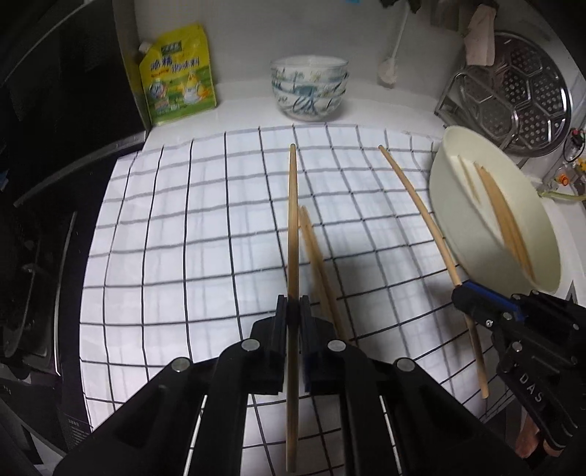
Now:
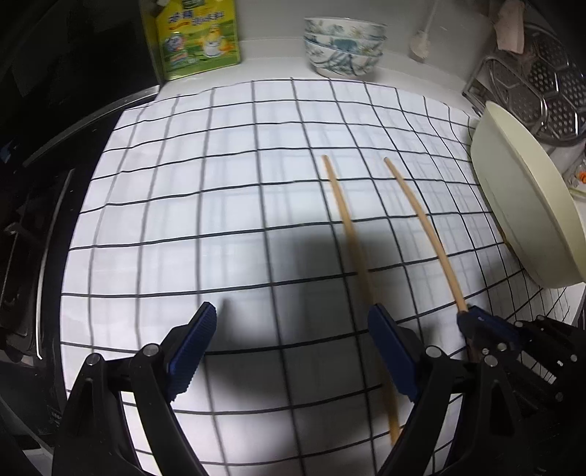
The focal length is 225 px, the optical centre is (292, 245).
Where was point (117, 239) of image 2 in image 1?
[123, 281]
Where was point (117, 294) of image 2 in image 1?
[126, 323]
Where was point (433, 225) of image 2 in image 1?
[377, 261]
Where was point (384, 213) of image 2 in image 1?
[328, 255]
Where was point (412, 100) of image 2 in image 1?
[372, 136]
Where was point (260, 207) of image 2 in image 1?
[230, 257]
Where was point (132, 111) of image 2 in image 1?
[123, 162]
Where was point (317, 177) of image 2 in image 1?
[275, 228]
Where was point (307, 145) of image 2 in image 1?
[269, 198]
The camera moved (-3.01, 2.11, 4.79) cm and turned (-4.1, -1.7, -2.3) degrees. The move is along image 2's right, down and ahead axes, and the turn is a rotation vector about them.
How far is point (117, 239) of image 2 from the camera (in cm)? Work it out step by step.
In image 1: (123, 281)
Lens distortion: too large to triangulate
Estimated depth ≈ 13.8 cm
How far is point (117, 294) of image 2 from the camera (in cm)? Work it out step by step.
In image 1: (126, 323)
Lens distortion: too large to triangulate
Estimated depth ≈ 12.3 cm
